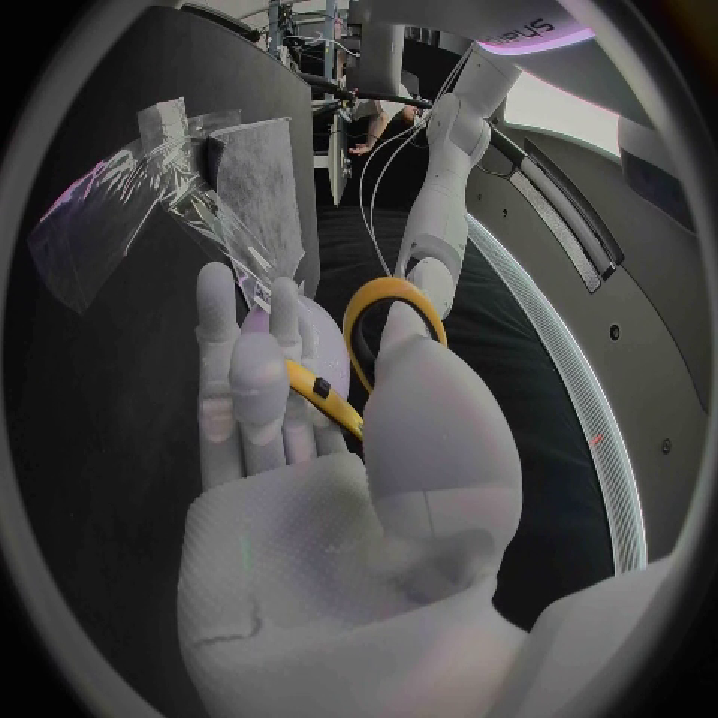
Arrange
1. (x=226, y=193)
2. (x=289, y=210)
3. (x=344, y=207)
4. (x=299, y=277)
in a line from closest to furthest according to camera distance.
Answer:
(x=226, y=193)
(x=289, y=210)
(x=299, y=277)
(x=344, y=207)

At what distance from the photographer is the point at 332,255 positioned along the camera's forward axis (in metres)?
1.57

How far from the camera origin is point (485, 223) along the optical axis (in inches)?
68.78

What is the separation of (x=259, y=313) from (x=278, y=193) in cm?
26.5

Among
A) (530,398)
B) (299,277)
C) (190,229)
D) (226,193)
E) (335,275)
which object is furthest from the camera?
(335,275)

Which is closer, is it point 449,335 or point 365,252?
point 449,335

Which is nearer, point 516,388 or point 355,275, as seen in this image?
point 516,388

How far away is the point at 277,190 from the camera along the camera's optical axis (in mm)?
325

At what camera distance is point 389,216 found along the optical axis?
7.140 ft

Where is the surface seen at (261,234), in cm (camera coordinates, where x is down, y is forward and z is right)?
(-16.5, 28.9, -15.5)

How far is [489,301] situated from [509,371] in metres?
0.58

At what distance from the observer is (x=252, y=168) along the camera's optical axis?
22.6 cm

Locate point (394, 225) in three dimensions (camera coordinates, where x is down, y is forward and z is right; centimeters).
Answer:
(-117.4, 201.0, 43.8)

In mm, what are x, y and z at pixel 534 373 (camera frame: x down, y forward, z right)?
(81, 1023, 1203)

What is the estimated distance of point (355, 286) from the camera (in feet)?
4.39

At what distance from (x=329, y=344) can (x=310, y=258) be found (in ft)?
1.61

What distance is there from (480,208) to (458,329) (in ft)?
5.18

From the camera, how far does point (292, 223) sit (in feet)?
1.41

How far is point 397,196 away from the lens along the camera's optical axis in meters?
2.34

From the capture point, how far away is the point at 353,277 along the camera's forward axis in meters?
1.40

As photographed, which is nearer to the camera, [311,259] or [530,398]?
[311,259]

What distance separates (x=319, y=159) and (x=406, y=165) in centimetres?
160.0

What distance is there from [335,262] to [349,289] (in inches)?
12.62
